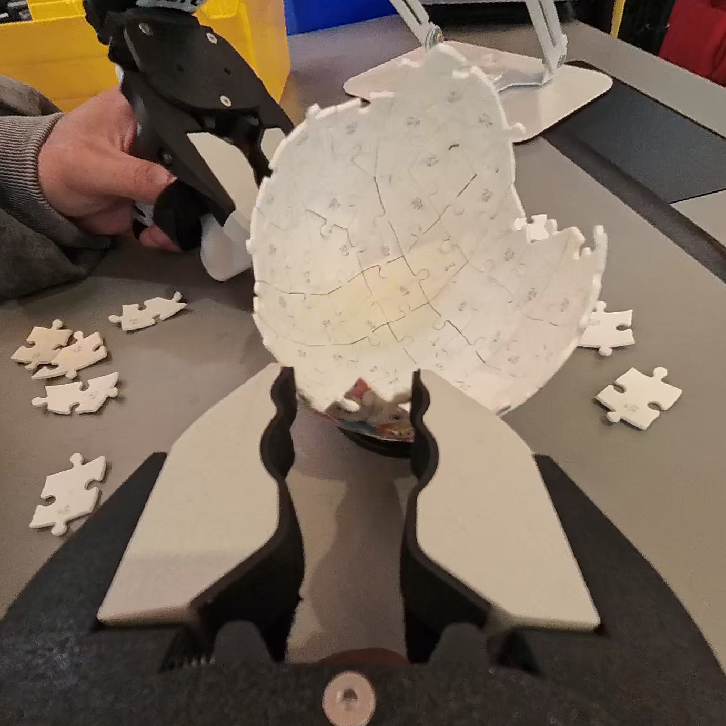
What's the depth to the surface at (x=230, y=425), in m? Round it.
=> 0.10 m.
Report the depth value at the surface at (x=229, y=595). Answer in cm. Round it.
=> 6 cm.
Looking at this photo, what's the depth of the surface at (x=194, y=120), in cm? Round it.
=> 23 cm.
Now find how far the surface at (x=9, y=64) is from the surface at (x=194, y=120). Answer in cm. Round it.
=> 26 cm.
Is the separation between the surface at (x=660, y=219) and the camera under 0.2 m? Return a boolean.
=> False
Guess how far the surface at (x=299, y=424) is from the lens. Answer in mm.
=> 209 mm.
